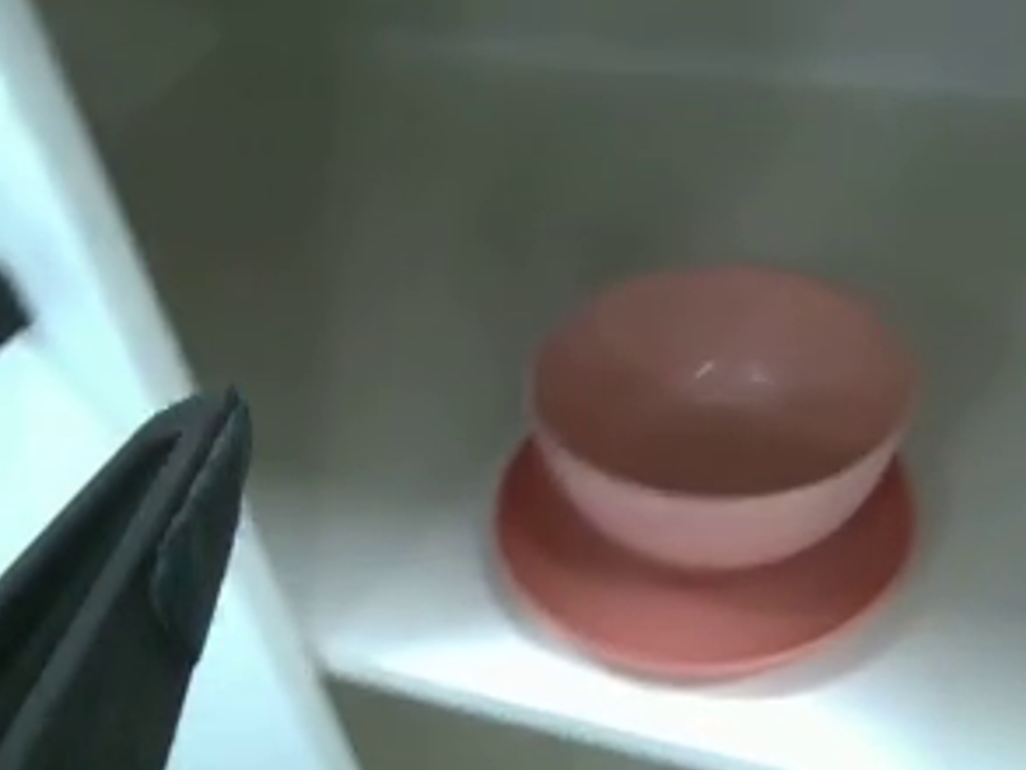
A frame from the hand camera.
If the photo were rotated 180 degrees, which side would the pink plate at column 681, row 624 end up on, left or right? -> left
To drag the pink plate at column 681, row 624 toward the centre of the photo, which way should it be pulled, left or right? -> left
